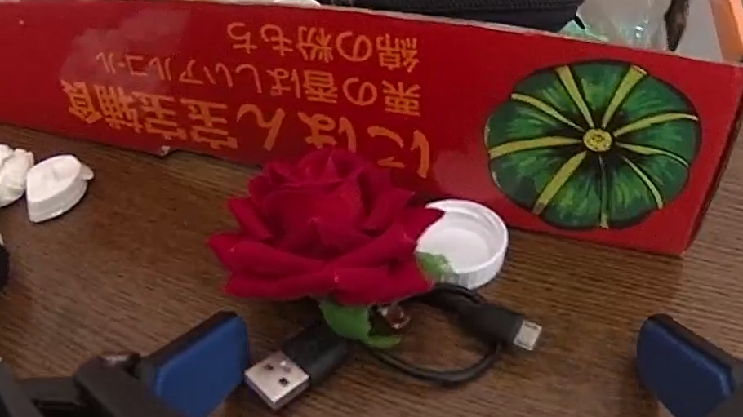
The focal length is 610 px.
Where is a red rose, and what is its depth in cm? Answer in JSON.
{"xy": [328, 225], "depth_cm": 14.6}
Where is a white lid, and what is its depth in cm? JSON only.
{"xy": [469, 236], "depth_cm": 17.7}
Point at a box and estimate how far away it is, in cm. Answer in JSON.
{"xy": [591, 140], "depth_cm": 16.1}
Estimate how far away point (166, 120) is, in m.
0.200
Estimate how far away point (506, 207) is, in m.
0.185
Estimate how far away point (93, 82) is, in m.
0.197
